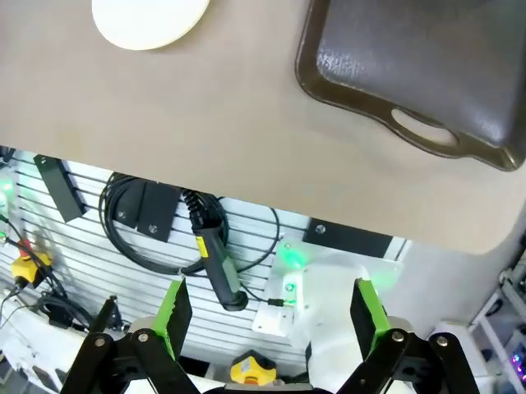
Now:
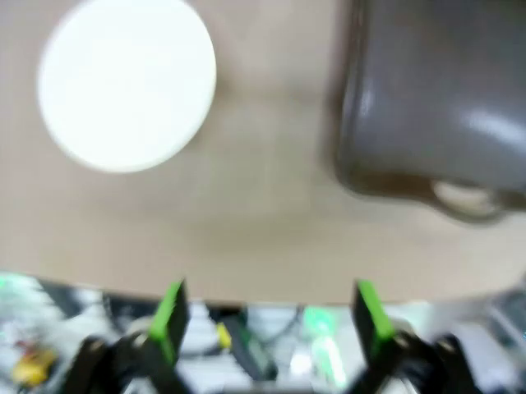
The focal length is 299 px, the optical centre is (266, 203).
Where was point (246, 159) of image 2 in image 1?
[230, 63]
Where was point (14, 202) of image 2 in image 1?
[44, 89]
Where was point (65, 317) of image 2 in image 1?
[63, 221]
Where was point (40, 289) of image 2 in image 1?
[48, 190]
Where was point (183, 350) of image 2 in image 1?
[164, 264]
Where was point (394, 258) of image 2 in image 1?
[353, 176]
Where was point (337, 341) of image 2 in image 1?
[306, 277]
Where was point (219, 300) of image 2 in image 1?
[193, 187]
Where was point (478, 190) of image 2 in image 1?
[443, 129]
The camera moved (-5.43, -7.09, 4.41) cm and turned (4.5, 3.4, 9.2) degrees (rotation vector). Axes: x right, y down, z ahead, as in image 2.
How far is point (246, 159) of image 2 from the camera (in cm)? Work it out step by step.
In image 1: (230, 63)
Lens distortion: too large to triangulate
Estimated depth ≈ 22.3 cm
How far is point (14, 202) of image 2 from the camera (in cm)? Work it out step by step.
In image 1: (44, 89)
Lens distortion: too large to triangulate
Estimated depth ≈ 21.9 cm
